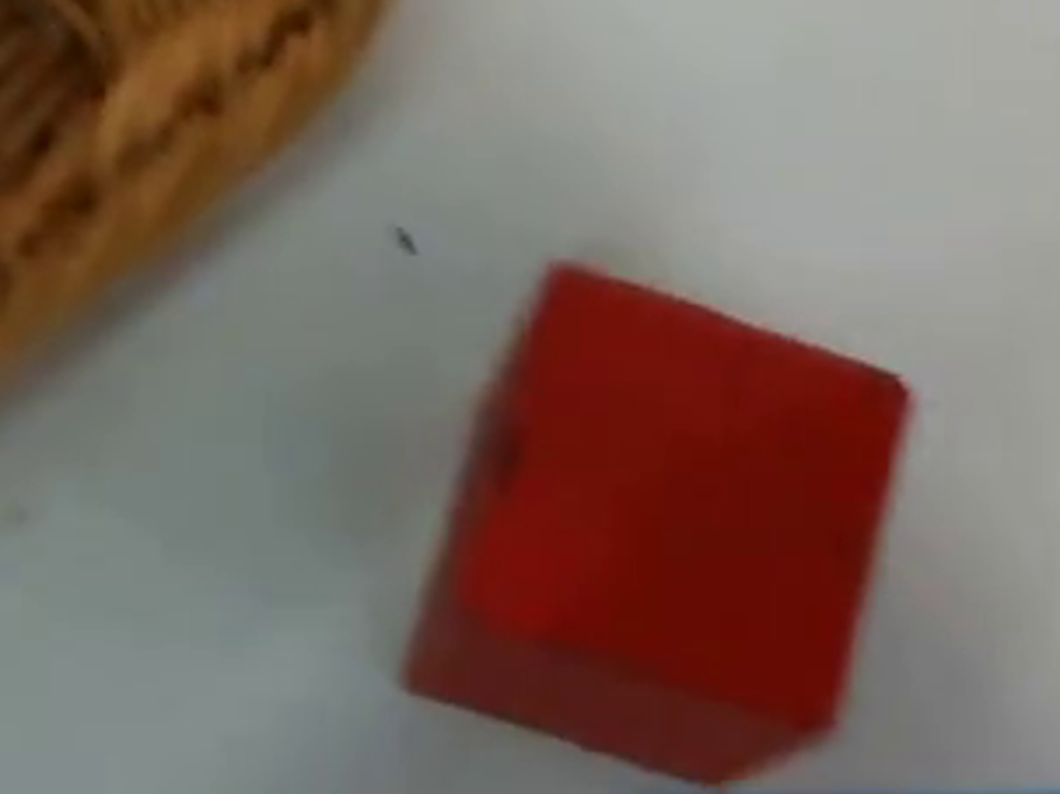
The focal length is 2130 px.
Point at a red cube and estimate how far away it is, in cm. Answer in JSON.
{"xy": [648, 582], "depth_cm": 26.6}
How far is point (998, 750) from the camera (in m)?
0.319
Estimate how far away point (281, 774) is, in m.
0.307
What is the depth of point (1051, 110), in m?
0.347
